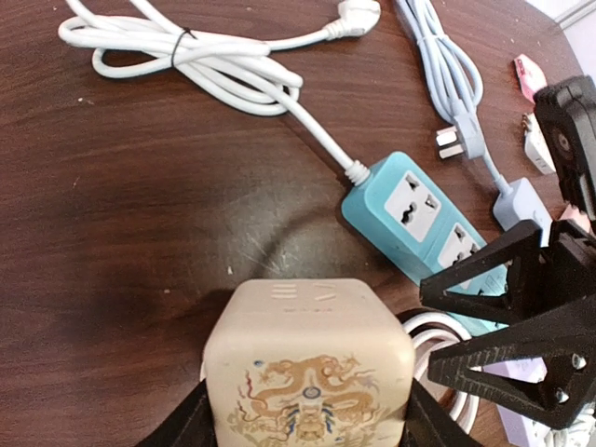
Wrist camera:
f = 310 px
* **farther-by the spot at x=271, y=22 vs the spot at x=497, y=345:** 10.8 centimeters
* **nearer the camera, the spot at x=231, y=259 or the spot at x=495, y=340:** the spot at x=495, y=340
* **the spot at x=292, y=244 depth estimate:** 18.9 centimeters
* **camera depth of the spot at x=317, y=141:** 20.4 centimeters
* **the spot at x=497, y=345 distance from the spot at x=317, y=141:** 16.2 centimeters
* **the spot at x=390, y=214 camera depth:** 17.7 centimeters
